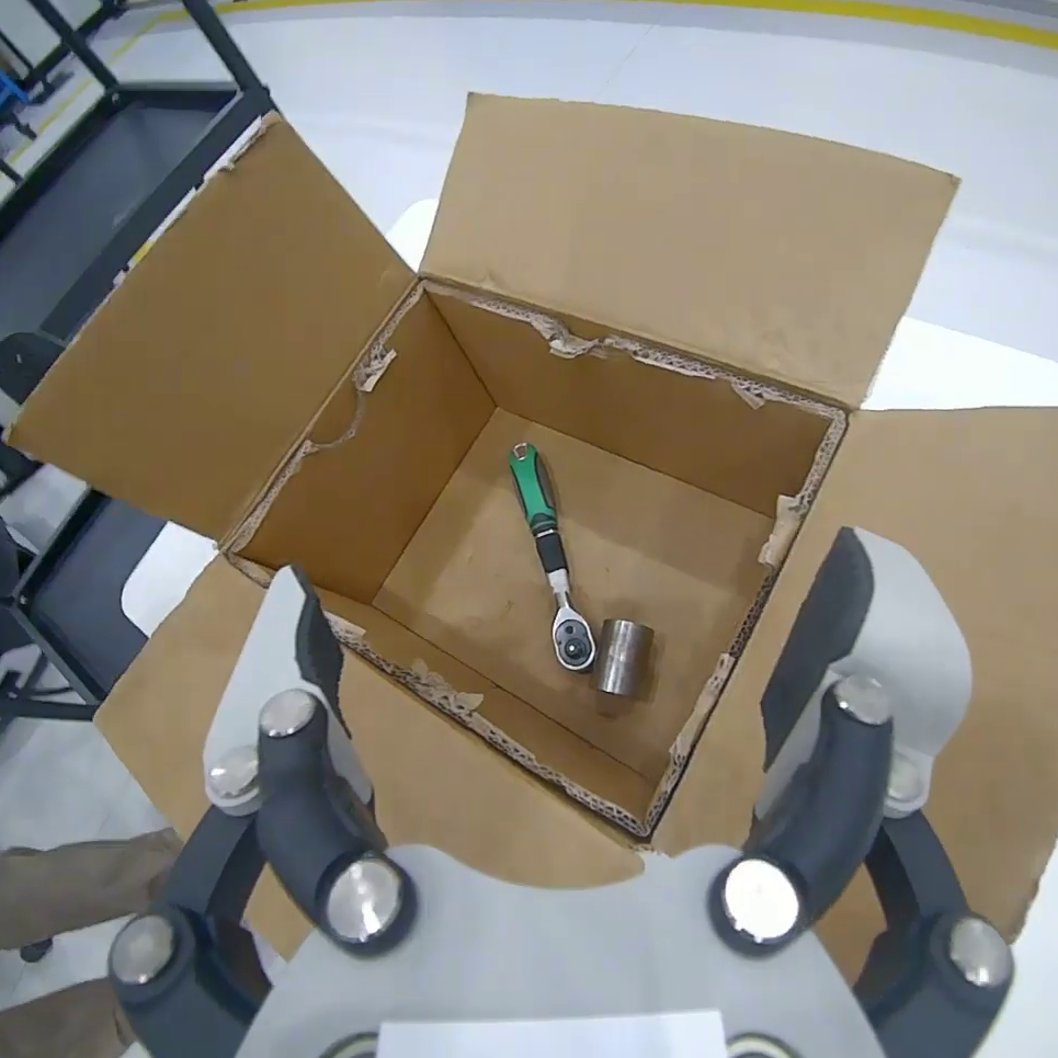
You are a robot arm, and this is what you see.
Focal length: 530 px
Find the short metal socket. Give the pixel, then the depth in centimeters. Don't guess: give "null" if it isn't shown.
Answer:
(623, 658), 37.0 centimetres
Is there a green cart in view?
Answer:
No.
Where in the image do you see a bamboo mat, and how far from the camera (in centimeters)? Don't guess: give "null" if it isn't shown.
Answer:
null
Locate the green-handled ratchet wrench and estimate the distance from the camera (centimeters). Don't guess: give "null" if it isn't shown.
Answer:
(536, 513), 43.2 centimetres
